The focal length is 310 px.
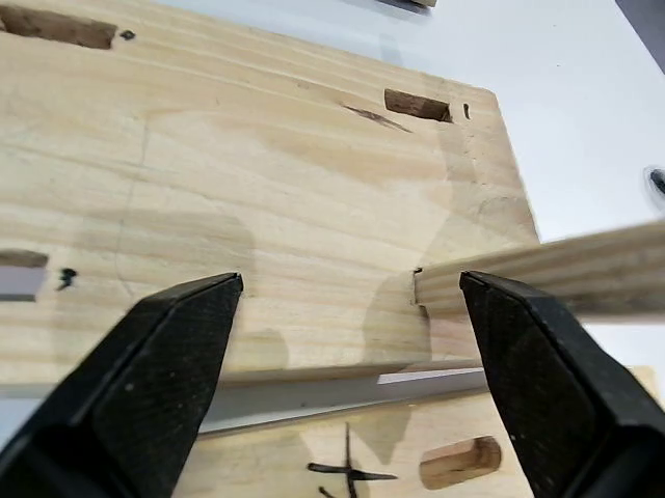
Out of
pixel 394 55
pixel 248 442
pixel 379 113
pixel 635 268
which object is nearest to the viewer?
pixel 635 268

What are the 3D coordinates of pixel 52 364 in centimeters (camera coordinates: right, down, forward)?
(-7.6, 2.6, 8.2)

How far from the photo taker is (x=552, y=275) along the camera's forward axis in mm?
83

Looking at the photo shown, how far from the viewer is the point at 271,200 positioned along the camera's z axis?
0.384 ft

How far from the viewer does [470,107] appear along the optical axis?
17.0cm

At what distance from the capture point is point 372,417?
0.10 m

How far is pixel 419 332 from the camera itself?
116 mm

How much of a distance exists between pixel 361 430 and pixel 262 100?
0.432 feet

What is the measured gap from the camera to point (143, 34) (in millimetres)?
125

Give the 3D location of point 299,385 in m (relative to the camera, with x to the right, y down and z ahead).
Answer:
(-0.017, 0.045, 0.118)

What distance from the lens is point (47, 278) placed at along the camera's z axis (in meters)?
0.09

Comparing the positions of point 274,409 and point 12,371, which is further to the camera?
point 274,409

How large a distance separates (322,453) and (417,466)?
34 mm

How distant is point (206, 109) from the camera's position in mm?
122

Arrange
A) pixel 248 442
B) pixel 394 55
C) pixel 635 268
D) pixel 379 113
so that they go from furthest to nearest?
pixel 394 55 → pixel 379 113 → pixel 248 442 → pixel 635 268

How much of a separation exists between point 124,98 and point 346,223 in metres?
0.09

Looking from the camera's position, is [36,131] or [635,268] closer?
[635,268]

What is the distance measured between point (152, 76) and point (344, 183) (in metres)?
0.08

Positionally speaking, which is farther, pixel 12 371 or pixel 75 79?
pixel 75 79

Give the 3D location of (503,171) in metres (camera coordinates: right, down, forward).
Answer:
(0.079, -0.046, 0.159)

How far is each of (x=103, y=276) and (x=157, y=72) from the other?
0.271ft

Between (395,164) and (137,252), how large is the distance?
10.5cm

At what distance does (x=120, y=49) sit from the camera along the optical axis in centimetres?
12.0
